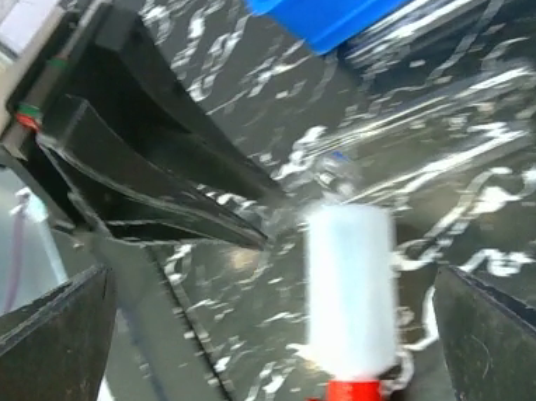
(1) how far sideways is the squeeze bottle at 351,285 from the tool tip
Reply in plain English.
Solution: Maybe 4.7 centimeters right.
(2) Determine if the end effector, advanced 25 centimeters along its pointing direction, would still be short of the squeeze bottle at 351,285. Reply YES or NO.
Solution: NO
